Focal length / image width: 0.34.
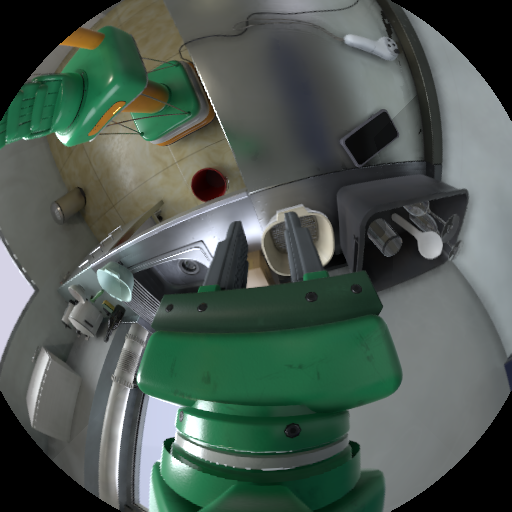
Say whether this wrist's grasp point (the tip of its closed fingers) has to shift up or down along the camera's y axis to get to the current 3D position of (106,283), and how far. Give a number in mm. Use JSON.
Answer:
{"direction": "down", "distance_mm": 142}

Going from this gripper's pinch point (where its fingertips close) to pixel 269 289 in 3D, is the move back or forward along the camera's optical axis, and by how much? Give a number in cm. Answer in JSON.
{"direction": "back", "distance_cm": 8.4}

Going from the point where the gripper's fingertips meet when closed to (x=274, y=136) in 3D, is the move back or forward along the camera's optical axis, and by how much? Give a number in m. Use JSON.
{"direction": "forward", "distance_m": 0.164}

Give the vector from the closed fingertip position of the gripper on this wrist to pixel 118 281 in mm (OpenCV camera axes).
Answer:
(-624, 137, 453)

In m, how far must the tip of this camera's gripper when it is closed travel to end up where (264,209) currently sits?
0.296

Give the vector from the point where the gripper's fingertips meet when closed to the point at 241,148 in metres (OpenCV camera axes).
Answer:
(-0.040, -0.215, 0.183)

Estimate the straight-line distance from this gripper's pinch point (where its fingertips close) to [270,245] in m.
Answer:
0.302

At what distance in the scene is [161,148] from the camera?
37.23 inches

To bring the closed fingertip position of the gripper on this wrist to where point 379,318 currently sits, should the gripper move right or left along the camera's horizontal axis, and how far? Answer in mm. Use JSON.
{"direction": "right", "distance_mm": 33}

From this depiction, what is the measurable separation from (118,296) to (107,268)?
0.596 feet

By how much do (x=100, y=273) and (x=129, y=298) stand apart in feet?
0.541

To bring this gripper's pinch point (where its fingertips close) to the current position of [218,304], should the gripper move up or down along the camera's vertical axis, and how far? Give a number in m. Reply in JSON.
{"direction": "down", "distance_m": 0.042}

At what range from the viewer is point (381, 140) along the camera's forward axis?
27.9cm

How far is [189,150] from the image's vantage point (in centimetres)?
97.9

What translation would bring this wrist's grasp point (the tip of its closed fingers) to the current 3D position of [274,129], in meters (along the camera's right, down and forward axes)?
(0.032, -0.250, 0.154)

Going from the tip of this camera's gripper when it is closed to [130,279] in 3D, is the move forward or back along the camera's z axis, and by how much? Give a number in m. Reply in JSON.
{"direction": "forward", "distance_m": 0.396}

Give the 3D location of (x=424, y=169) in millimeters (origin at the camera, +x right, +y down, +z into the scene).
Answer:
(518, -266, 306)

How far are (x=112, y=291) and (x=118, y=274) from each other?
0.183 m

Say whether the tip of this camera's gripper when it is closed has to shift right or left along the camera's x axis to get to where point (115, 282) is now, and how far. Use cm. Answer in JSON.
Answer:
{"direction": "left", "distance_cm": 63.4}

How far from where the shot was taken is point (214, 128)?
89.3 centimetres
